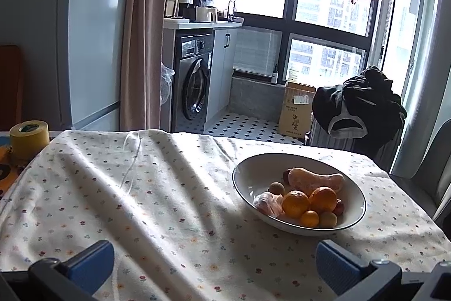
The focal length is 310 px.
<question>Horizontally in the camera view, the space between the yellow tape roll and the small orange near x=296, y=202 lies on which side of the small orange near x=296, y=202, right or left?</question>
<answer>left</answer>
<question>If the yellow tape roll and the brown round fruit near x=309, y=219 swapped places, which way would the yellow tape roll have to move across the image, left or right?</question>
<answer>right</answer>
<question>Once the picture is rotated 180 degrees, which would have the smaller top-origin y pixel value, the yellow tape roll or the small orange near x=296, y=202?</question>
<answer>the small orange</answer>
